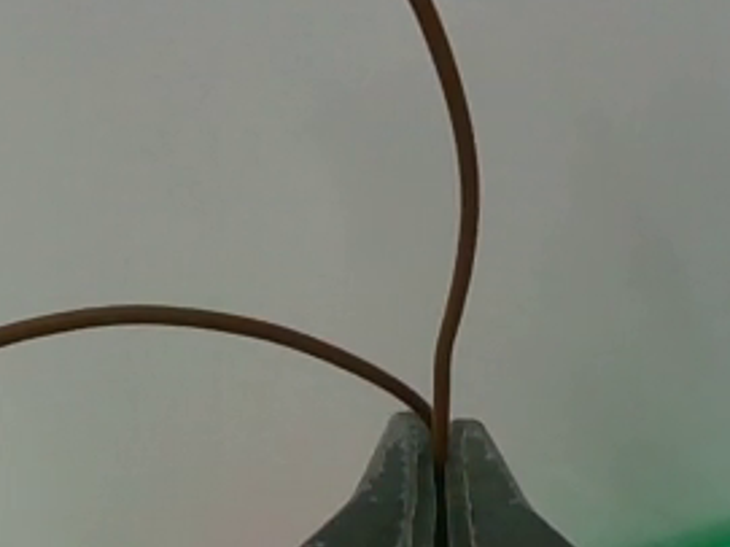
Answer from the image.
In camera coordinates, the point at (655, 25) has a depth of 20.0 centimeters.
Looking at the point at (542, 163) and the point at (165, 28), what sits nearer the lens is the point at (165, 28).
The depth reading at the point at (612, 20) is 19.9 centimeters.
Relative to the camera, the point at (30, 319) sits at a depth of 25.0 centimeters.
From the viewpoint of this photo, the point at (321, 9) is 19.3 centimeters away.
